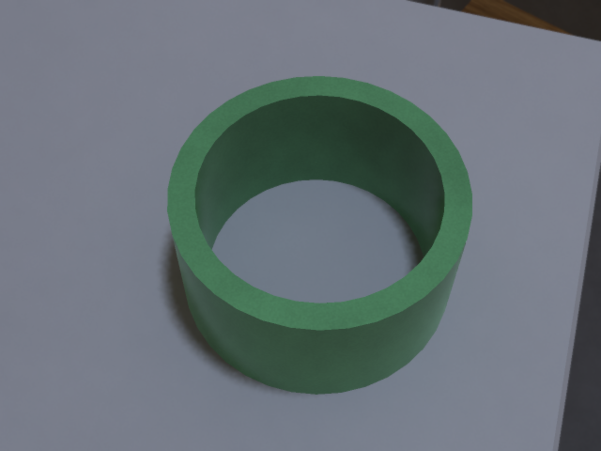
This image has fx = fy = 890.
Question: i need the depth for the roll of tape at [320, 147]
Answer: about 12.4 in

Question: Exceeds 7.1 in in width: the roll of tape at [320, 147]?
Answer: no

